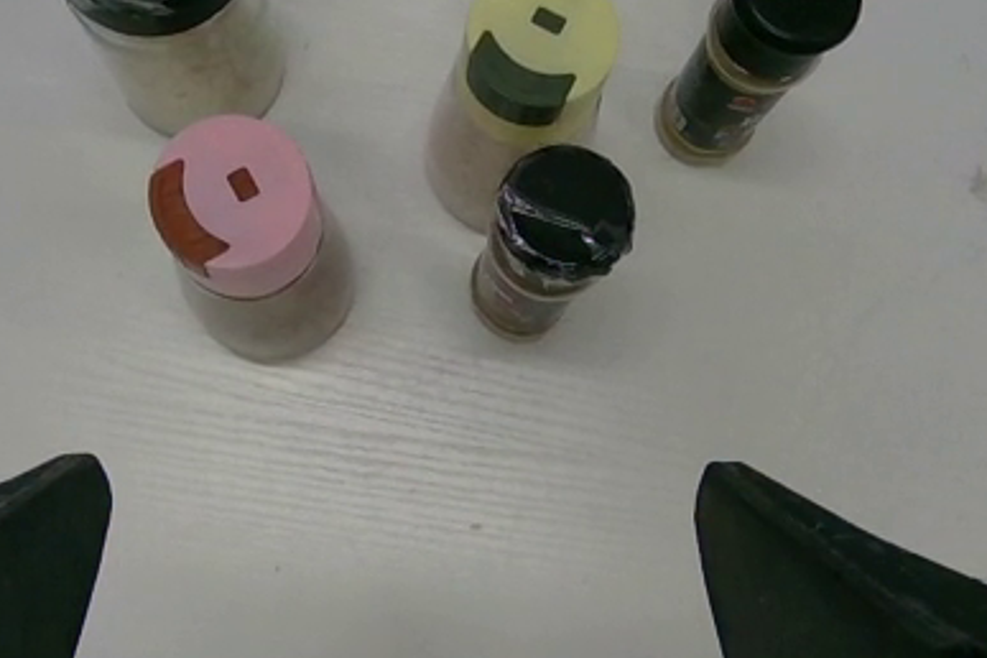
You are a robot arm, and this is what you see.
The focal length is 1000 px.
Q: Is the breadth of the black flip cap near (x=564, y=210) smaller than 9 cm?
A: Yes
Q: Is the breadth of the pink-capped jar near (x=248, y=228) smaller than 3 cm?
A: No
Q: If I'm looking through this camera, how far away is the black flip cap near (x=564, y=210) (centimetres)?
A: 28.4 cm
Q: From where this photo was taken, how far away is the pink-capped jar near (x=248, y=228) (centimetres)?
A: 27.8 cm
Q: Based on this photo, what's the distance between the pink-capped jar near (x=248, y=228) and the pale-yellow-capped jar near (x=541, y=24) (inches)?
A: 4.1 in
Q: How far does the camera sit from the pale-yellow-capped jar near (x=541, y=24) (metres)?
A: 0.294 m
